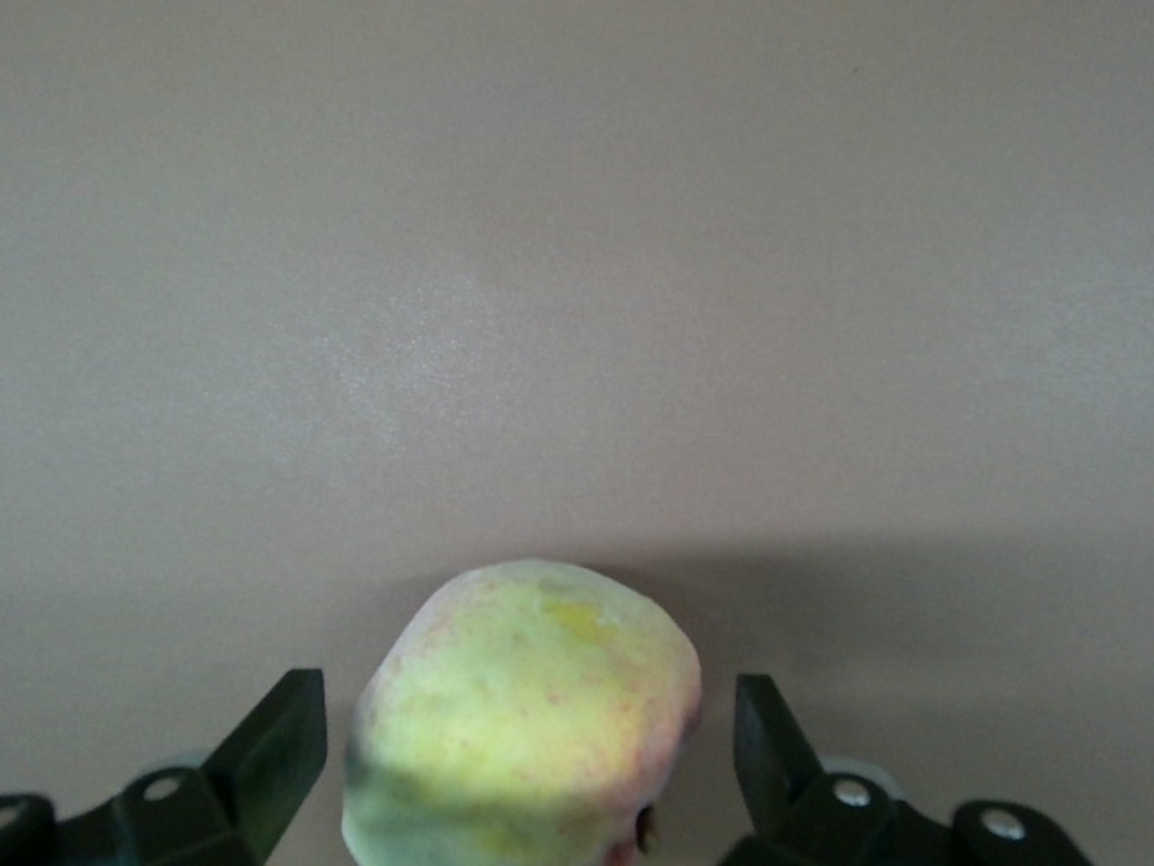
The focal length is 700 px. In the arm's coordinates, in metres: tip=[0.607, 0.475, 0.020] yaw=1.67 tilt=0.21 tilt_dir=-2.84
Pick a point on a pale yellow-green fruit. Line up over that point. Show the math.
Pale yellow-green fruit: at (527, 717)
Where the gripper would land: (535, 689)
Gap right in the image ≈ 0.004 m
Gap up in the image ≈ 0.009 m (as if seen from straight overhead; perspective puts the point's pixel below the landing spot)
Image right, in the arm's axes = (cos(yaw), sin(yaw)) = (cos(1.67), sin(1.67)) = (-0.099, 0.995)
Image up, in the arm's axes = (-sin(yaw), cos(yaw)) = (-0.995, -0.099)
Move = gap right * image right + gap up * image up = 0.004 * (-0.099, 0.995) + 0.009 * (-0.995, -0.099) = (-0.009, 0.003) m
Goal = tip + move = (0.607, 0.475) + (-0.009, 0.003) = (0.598, 0.478) m
Length of the move = sqrt((-0.009)^2 + 0.003^2) = 0.009 m
Lined up before moving (within 0.02 m)? 0.009 < 0.02, so yes
